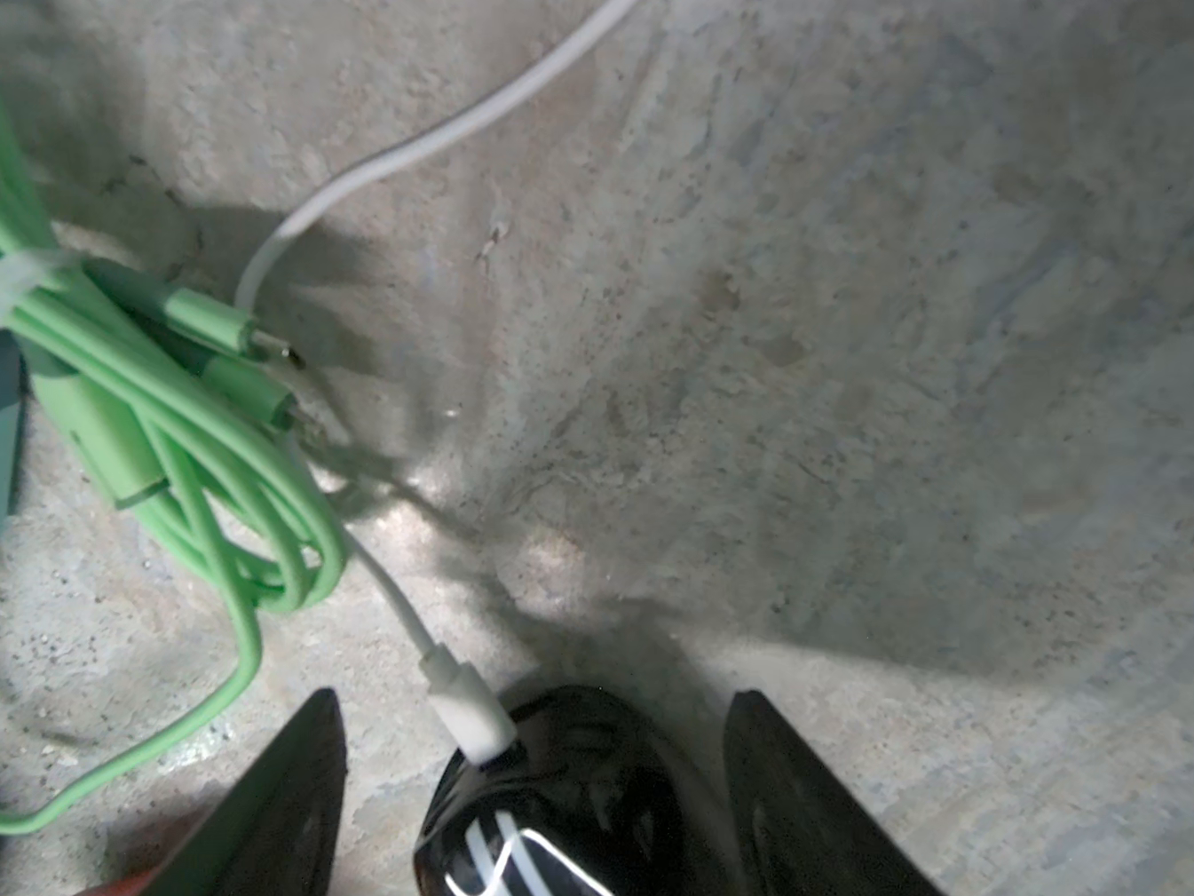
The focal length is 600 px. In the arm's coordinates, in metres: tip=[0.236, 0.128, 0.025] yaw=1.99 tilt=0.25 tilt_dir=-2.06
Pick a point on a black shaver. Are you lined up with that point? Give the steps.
Black shaver: at (544, 820)
Spot straight below the gripper: (549, 623)
Error right in the image: about 0.004 m
Error up in the image: about -0.014 m
Image right, in the arm's axes = (cos(yaw), sin(yaw)) = (cos(1.99), sin(1.99)) = (-0.407, 0.913)
Image up, in the arm's axes = (-sin(yaw), cos(yaw)) = (-0.913, -0.407)
Move = error right * image right + error up * image up = 0.004 * (-0.407, 0.913) + (-0.014) * (-0.913, -0.407) = (0.011, 0.009) m
New position = tip + move = (0.236, 0.128) + (0.011, 0.009) = (0.247, 0.137) m
Length of the move = sqrt(0.011^2 + 0.009^2) = 0.014 m
Lined up (within 0.02 m)? 0.014 < 0.02, so yes
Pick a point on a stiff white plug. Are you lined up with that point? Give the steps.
Stiff white plug: at (469, 714)
Spot straight below the gripper: (549, 623)
Error right in the image: about -0.012 m
Error up in the image: about -0.007 m
Image right, in the arm's axes = (cos(yaw), sin(yaw)) = (cos(1.99), sin(1.99)) = (-0.407, 0.913)
Image up, in the arm's axes = (-sin(yaw), cos(yaw)) = (-0.913, -0.407)
Move = error right * image right + error up * image up = -0.012 * (-0.407, 0.913) + (-0.007) * (-0.913, -0.407) = (0.011, -0.008) m
New position = tip + move = (0.236, 0.128) + (0.011, -0.008) = (0.247, 0.120) m
Length of the move = sqrt(0.011^2 + (-0.008)^2) = 0.014 m
Lined up (within 0.02 m)? 0.014 < 0.02, so yes
